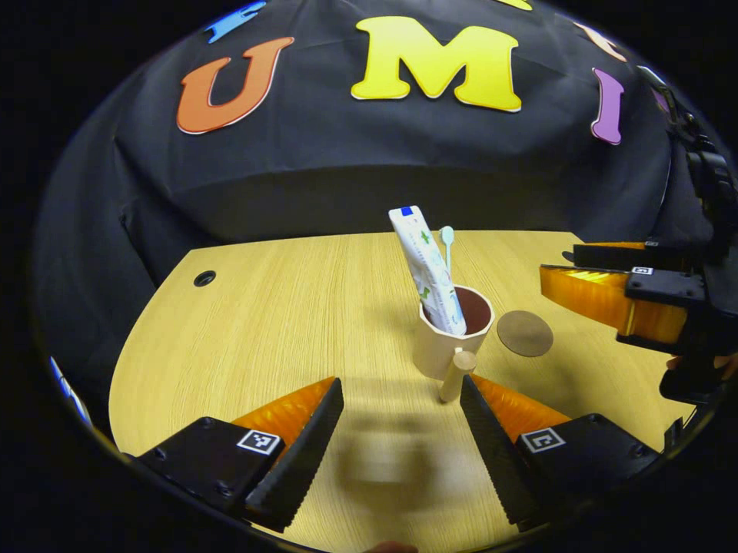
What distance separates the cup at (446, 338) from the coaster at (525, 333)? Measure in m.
0.17m.
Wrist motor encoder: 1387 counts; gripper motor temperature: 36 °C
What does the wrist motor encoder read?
1387 counts
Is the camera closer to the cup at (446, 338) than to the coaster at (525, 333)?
Yep.
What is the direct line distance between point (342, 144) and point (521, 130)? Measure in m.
0.34m.
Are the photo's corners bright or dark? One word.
Dark
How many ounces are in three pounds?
There are 48 ounces in three pounds.
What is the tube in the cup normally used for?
It is normally used for cleaning teeth.
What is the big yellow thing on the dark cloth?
It is a letter M.
